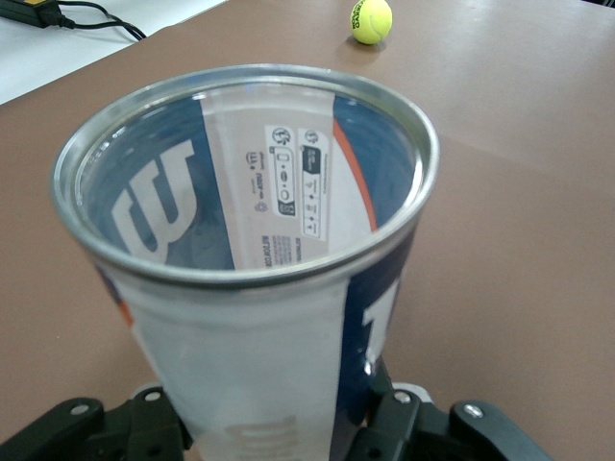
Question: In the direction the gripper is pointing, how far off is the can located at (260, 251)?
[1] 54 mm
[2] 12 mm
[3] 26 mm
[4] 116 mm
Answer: [2] 12 mm

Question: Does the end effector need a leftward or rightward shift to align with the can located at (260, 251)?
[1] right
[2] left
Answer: [2] left

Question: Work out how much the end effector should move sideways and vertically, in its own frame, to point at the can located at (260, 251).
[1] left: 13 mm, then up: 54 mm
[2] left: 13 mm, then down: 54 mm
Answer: [1] left: 13 mm, then up: 54 mm

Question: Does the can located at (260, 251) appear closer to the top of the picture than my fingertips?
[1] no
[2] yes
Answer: [2] yes

